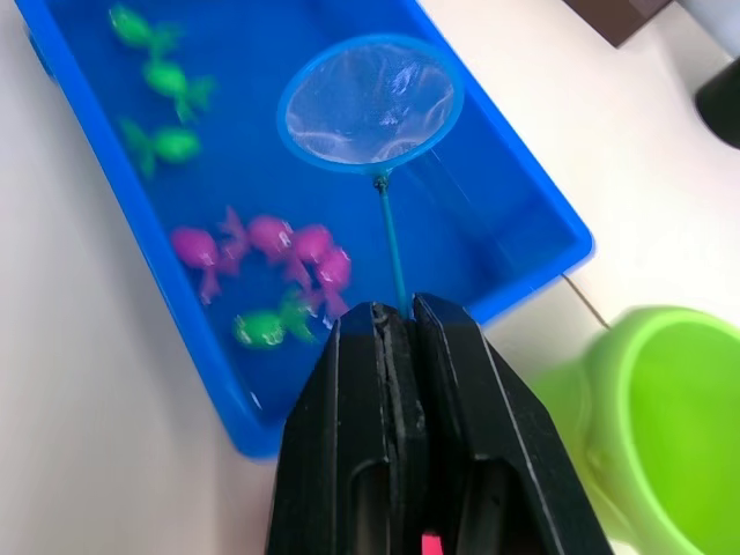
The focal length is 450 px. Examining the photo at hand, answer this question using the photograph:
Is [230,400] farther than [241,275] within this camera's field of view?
No

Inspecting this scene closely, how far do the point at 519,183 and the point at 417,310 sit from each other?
17.8 centimetres

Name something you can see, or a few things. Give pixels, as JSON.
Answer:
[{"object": "net", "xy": [370, 101]}]

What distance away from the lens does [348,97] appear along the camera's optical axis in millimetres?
186

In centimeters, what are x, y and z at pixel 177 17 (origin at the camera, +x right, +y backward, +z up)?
(-11.8, -27.2, 15.6)

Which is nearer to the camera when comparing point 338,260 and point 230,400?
point 230,400

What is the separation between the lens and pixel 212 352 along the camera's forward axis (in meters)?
0.168

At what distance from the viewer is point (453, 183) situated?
0.894ft

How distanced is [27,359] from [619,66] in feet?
1.591

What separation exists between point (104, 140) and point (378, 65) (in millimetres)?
121

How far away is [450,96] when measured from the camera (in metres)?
0.174

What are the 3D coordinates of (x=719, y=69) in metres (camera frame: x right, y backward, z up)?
(0.343, -0.435, 0.199)

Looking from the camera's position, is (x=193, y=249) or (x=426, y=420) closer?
(x=426, y=420)

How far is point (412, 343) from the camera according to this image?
77 mm

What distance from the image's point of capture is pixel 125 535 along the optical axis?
18.0 cm

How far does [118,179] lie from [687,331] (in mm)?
252

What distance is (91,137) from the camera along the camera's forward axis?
7.52 inches

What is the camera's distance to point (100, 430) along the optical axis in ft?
0.632
